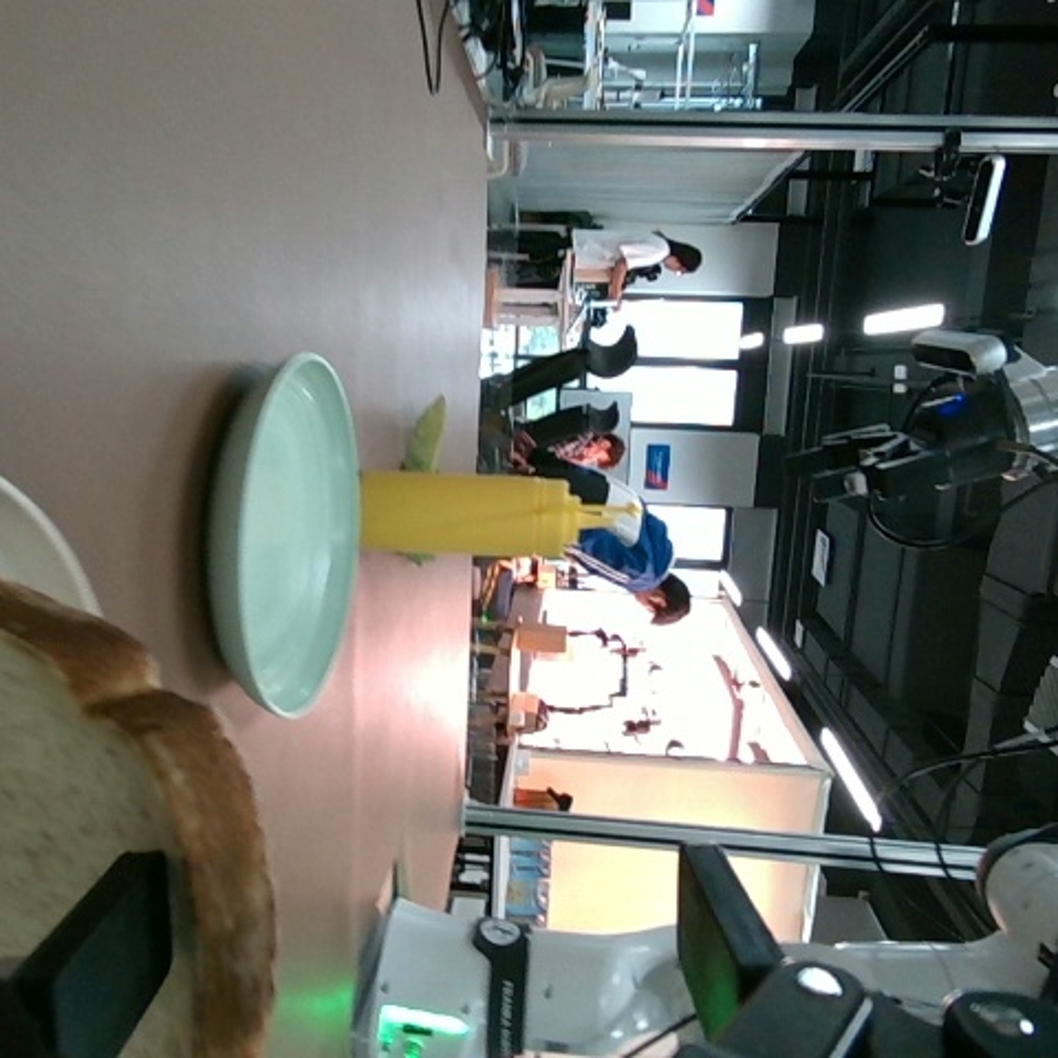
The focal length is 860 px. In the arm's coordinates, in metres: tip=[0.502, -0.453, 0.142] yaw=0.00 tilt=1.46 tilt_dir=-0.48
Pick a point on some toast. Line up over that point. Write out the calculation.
Toast: pixel (47, 805)
Going straight down, the gripper lands at: (69, 827)
Error right in the picture ≈ 0.003 m
Error up in the picture ≈ 0.002 m
Picture right, in the arm's axes = (cos(yaw), sin(yaw)) = (cos(0.00), sin(0.00)) = (1.000, 0.000)
Picture up, in the arm's axes = (-sin(yaw), cos(yaw)) = (0.000, 1.000)
Move = error right × picture right + error up × picture up = 0.003 × (1.000, 0.000) + 0.002 × (0.000, 1.000) = (0.003, 0.002) m
Goal = tip + move = (0.502, -0.453) + (0.003, 0.002) = (0.505, -0.451) m
Distance to move = √(0.003² + 0.002²) = 0.004 m
Lined up already (within 0.02 m)? 0.004 < 0.02, so yes
